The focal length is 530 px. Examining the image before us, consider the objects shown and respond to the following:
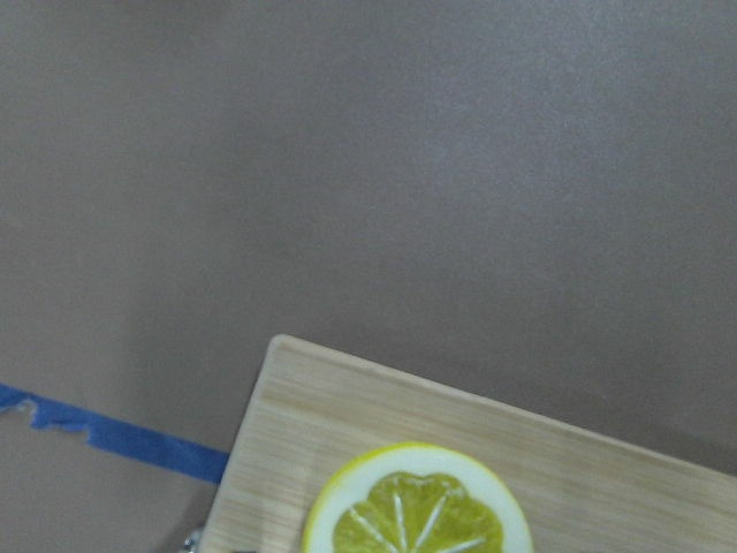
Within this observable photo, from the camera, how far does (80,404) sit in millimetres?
174

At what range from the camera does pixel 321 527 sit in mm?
141

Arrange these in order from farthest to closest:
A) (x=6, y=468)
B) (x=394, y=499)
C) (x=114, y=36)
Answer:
(x=114, y=36)
(x=6, y=468)
(x=394, y=499)

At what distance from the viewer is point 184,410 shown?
0.175 m

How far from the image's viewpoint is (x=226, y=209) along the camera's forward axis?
0.188m

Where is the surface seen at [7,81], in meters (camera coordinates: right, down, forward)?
(-0.133, -0.071, 0.194)

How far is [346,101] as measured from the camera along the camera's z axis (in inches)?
7.71

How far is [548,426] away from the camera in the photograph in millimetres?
161

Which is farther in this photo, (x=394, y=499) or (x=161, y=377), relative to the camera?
(x=161, y=377)

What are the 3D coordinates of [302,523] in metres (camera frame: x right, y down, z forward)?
(-0.020, 0.072, 0.154)

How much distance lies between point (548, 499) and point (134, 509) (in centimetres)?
12.8

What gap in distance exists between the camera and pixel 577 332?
18.3 centimetres

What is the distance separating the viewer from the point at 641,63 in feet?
0.663

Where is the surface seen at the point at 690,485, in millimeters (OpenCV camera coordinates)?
(97, 64, 160)

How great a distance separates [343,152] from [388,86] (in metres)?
0.031

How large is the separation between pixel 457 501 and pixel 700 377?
0.101 meters

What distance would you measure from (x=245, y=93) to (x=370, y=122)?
4.7 centimetres

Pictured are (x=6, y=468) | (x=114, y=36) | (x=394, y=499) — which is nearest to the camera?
(x=394, y=499)

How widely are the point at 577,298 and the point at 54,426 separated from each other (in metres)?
0.180

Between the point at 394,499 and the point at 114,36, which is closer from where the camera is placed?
the point at 394,499

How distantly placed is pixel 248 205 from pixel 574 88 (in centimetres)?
12.8

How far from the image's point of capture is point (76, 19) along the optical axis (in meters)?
0.199
